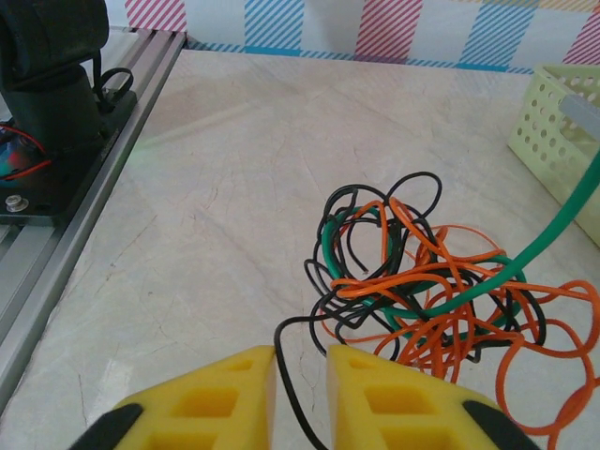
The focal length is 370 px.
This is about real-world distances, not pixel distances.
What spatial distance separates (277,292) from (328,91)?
0.997ft

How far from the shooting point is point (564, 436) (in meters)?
0.192

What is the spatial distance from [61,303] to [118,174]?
0.133 metres

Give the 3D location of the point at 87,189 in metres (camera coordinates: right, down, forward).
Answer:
(-0.165, -0.029, 0.291)

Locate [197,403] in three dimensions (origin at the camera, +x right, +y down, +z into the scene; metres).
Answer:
(-0.020, 0.035, 0.073)

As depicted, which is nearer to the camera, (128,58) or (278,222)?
(278,222)

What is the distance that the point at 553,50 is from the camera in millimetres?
593

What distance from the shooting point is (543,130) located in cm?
34.0

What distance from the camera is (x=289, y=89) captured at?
45.0 cm

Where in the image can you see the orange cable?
[520, 346]

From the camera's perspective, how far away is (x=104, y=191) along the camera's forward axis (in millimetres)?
295

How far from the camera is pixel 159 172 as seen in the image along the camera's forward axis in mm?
317

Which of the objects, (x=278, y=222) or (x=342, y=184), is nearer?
(x=278, y=222)

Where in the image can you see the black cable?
[279,349]

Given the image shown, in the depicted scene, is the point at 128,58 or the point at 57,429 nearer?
the point at 57,429

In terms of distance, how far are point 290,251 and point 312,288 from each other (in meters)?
0.034

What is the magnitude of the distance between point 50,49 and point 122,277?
0.515ft

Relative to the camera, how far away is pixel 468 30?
1.858 feet

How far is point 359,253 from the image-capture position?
0.271 metres
